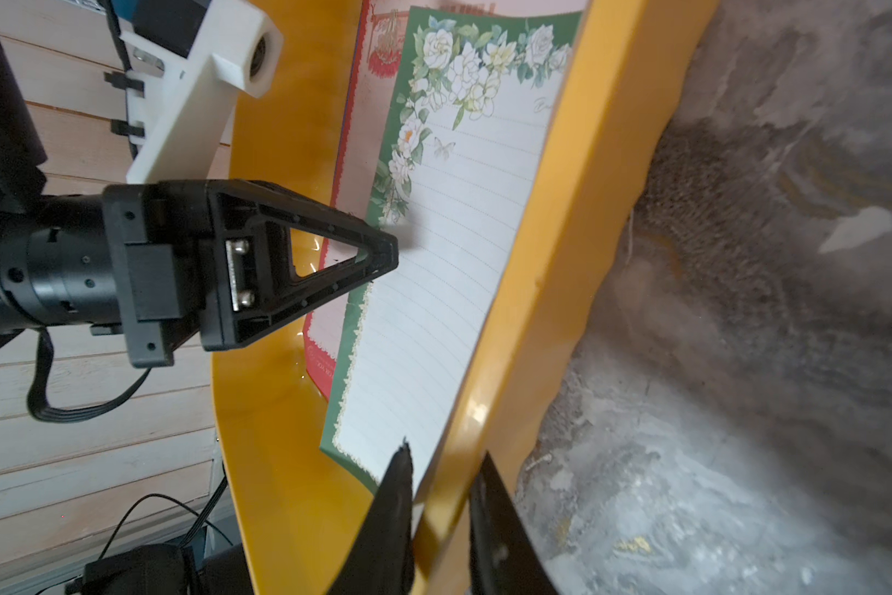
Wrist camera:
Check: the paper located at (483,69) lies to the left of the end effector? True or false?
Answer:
False
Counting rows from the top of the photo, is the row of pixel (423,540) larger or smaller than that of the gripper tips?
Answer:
Larger
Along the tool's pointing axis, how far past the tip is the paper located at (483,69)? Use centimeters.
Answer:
10.4
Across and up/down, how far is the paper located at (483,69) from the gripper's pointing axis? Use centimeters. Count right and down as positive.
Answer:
(1.5, -8.7)
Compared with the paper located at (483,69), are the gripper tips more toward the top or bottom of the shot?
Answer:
Bottom
